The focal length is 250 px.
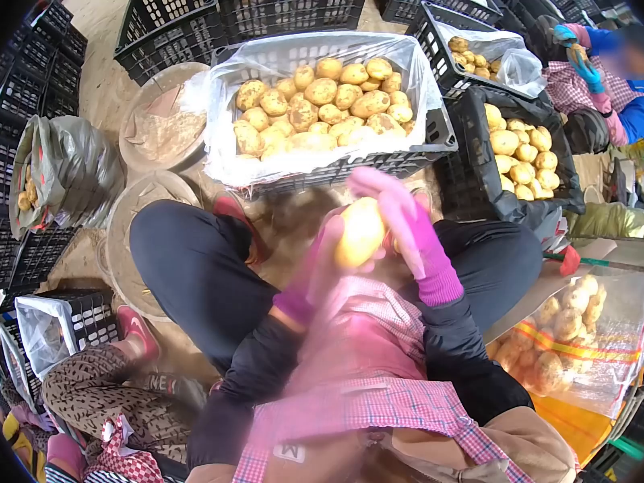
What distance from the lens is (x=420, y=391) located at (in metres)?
0.238

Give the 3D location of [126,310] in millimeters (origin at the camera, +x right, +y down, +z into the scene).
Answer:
(-653, 227, 614)

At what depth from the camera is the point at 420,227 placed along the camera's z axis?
0.264m

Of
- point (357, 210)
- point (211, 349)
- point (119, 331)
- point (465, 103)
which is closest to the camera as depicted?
point (357, 210)

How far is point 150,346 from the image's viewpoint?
0.567m

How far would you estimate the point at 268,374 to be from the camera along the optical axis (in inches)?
11.59

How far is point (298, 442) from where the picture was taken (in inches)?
6.53

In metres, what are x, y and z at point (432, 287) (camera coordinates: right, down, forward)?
(0.137, 0.057, 0.284)

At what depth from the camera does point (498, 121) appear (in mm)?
476

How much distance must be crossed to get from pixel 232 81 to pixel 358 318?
603mm

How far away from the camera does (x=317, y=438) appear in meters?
0.168

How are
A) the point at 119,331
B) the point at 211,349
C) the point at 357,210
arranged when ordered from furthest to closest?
the point at 119,331 → the point at 211,349 → the point at 357,210

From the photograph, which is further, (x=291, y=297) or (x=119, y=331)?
(x=119, y=331)

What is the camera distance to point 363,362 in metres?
0.321

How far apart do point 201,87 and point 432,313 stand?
595 millimetres

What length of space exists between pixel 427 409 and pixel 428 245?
0.613ft

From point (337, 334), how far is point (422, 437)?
0.705ft

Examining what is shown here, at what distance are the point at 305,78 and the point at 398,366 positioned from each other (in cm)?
65.4

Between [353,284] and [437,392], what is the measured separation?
0.231 meters

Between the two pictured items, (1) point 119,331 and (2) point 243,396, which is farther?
(1) point 119,331

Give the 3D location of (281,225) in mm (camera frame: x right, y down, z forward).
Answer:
(-113, -43, 689)

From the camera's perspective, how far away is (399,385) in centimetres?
25.9

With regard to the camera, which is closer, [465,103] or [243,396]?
[243,396]
